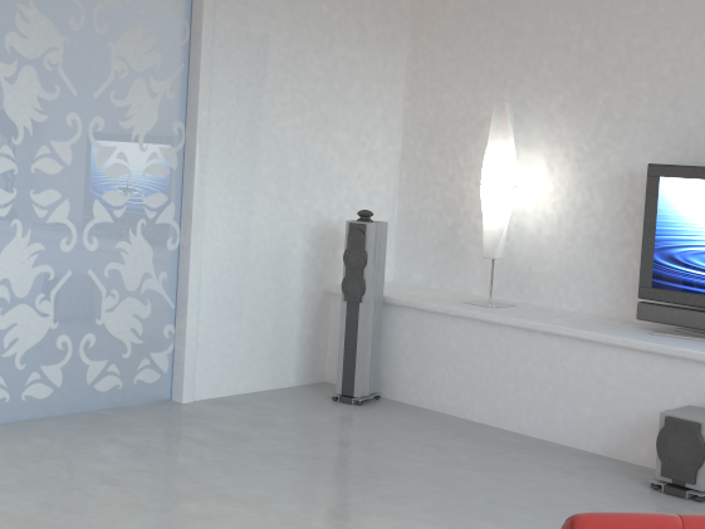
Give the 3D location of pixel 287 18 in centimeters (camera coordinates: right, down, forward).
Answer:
(-40, -152, 684)

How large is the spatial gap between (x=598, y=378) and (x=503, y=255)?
1.15 meters

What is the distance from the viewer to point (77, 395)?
6204mm

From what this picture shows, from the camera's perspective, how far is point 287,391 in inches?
279

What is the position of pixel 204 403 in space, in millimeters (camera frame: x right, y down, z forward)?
(-870, 817, 6612)

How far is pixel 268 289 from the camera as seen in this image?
22.9 feet

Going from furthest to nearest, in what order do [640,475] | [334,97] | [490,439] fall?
1. [334,97]
2. [490,439]
3. [640,475]

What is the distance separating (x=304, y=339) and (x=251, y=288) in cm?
59

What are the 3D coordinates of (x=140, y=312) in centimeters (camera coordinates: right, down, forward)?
(-122, 27, 644)

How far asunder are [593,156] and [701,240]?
3.24 ft

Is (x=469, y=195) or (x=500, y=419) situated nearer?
(x=500, y=419)

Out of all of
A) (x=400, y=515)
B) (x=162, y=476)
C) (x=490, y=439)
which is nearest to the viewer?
(x=400, y=515)

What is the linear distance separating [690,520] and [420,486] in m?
2.61

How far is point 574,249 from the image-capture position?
6.74 meters

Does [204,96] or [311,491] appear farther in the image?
[204,96]

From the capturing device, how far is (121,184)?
624cm

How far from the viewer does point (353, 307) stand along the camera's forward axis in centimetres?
678

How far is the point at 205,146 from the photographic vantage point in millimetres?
6490

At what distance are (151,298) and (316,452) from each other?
1468mm

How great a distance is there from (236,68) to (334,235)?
1.35 m

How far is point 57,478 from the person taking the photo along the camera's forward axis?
5031 millimetres

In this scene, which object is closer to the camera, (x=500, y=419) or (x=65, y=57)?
(x=65, y=57)

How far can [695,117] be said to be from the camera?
6.16m
